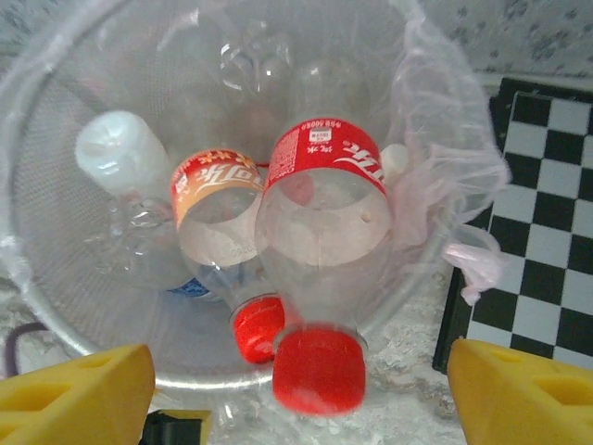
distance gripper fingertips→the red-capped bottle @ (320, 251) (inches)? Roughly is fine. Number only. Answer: 2
